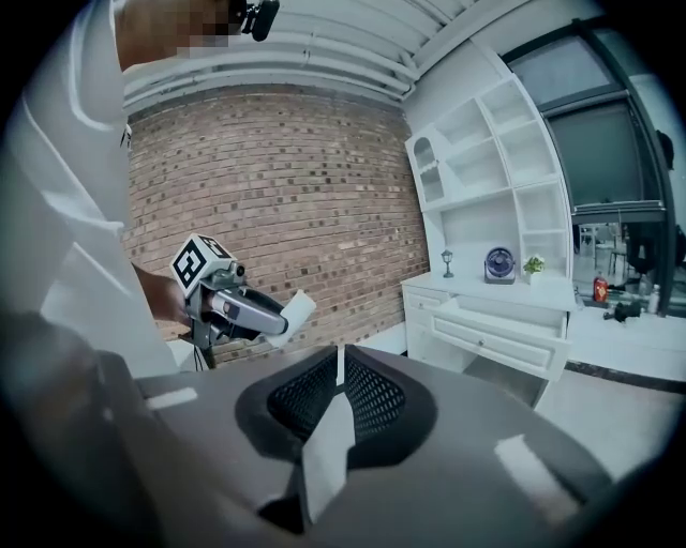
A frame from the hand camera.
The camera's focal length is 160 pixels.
Operator: camera to the spot at 405,208 distance pls
Reply in plain English.
Robot: 1.320m or so.
Operator: Give the range difference of the spot at 366,338 relative to the spot at 420,309. Reply in plain English.
Robot: Around 0.187m, I think.
Operator: Say the depth of the spot at 328,336. Reply in plain English.
Robot: About 1.083m from the camera.
Operator: Measure the straight-line distance from the spot at 328,336 to the spot at 259,217. Reply in plain English.
Robot: Just about 0.901m.
Operator: The spot at 405,208 and the spot at 423,344: distance? Reply in plain English.
Robot: Approximately 1.113m.
Operator: Check whether the distance from the camera to the spot at 259,217 exceeds 0.5m. (yes/no)
Robot: Yes
